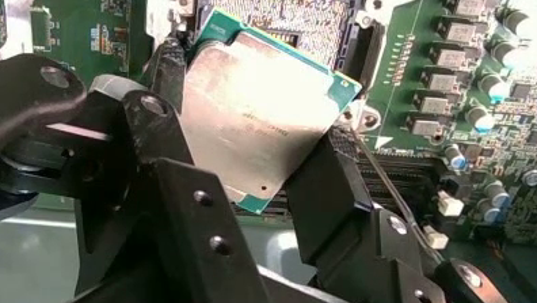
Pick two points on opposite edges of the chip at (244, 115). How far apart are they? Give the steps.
Physical span: about 3.9 cm
Edge pixels: (184, 82), (309, 150)
Span in the image = sqrt((309 - 184)^2 + (150 - 82)^2) = 142 px
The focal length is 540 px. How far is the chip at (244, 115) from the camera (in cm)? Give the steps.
Distance from the camera = focal length * physical span / span in the image = 540 * 3.9 / 142 = 14.8 cm
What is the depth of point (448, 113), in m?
0.223
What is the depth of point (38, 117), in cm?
9.8
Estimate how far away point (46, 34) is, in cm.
20.6
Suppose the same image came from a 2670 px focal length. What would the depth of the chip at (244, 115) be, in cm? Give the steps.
Distance from the camera = focal length * physical span / span in the image = 2670 * 3.9 / 142 = 73.3 cm
